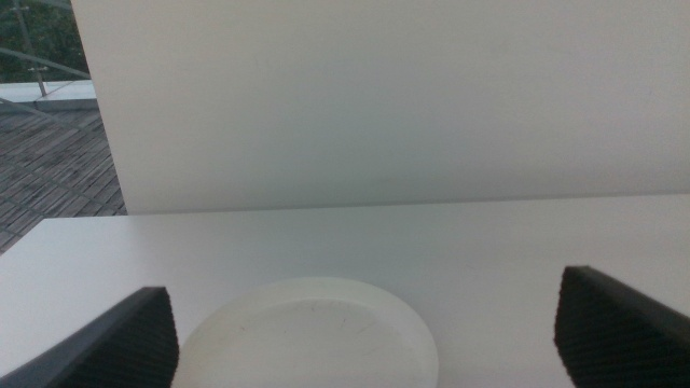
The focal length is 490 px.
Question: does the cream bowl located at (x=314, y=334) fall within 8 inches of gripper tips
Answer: Nope

